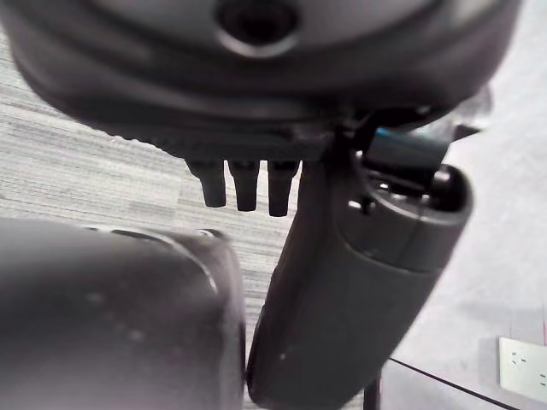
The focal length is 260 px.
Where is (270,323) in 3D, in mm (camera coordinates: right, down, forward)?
(-1, 36, 85)

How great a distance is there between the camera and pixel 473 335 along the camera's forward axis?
1.732 ft

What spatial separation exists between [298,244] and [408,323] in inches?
1.35

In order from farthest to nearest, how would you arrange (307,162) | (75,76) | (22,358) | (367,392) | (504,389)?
(367,392)
(504,389)
(307,162)
(75,76)
(22,358)

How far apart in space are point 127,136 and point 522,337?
0.662 meters

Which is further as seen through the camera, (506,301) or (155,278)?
(506,301)

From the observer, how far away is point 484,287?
1.727 ft

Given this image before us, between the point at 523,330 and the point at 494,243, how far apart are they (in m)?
0.162

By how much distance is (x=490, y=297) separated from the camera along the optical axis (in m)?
0.512

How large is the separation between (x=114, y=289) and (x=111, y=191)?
59.5 cm

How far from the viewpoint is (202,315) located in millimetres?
69

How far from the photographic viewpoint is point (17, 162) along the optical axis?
503mm

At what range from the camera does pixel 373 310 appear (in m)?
0.065

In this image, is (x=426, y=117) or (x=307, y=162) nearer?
(x=426, y=117)

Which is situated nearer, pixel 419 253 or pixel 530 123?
pixel 419 253

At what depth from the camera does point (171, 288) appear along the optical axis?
0.066 m

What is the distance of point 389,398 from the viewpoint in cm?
68.8

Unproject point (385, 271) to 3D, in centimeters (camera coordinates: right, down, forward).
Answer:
(2.5, 1.3, 5.8)

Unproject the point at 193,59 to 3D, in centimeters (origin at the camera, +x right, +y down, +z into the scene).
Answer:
(-1.5, -2.9, 4.8)

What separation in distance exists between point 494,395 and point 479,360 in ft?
0.197

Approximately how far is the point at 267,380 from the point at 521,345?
60.1 centimetres

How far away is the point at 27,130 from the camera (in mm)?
518

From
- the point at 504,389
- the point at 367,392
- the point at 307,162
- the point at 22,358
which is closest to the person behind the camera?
the point at 22,358
